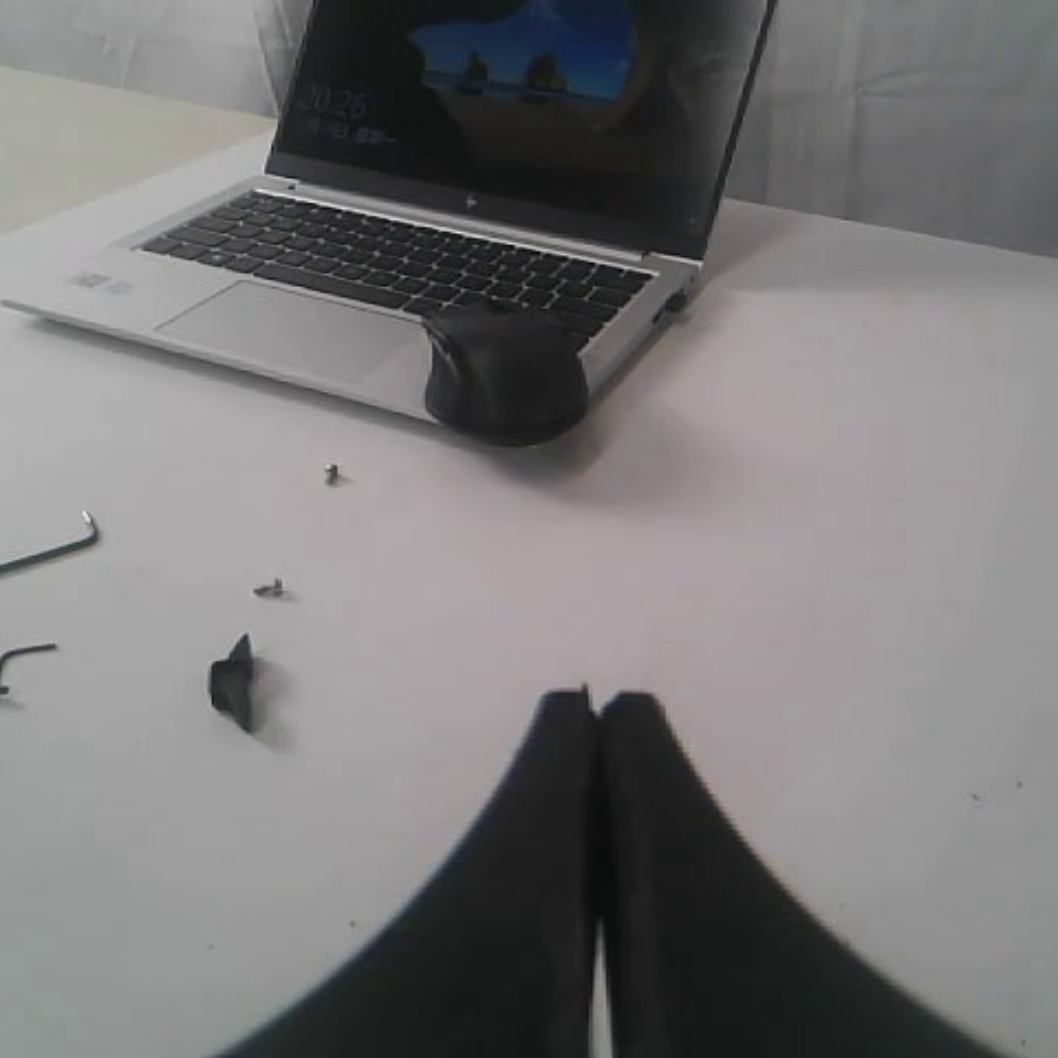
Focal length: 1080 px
**To grasp the black mouse, what opening width is needed?
1. 67 millimetres
2. 98 millimetres**
1

**Measure the black mouse @ column 505, row 373 to the open laptop @ column 435, row 243, straight line.
1. 207 millimetres
2. 313 millimetres**
1

**Quick one: depth of the open laptop?
1. 618 millimetres
2. 1251 millimetres
3. 879 millimetres
4. 1778 millimetres**
1

